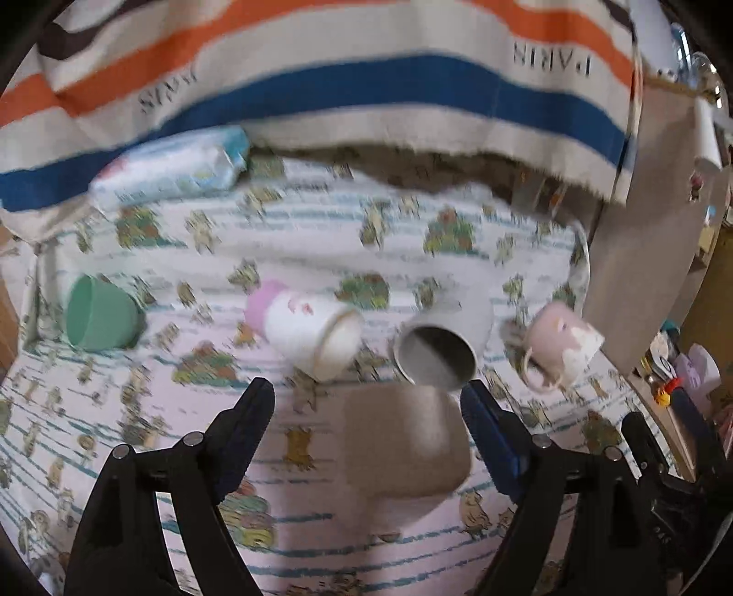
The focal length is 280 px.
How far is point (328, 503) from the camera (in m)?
0.171
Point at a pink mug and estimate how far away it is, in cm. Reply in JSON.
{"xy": [561, 342], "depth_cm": 26.7}
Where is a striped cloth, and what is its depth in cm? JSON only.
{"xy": [362, 91], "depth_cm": 24.7}
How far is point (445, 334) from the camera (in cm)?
32.2
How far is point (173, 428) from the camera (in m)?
0.193
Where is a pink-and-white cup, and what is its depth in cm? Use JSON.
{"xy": [314, 329], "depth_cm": 22.9}
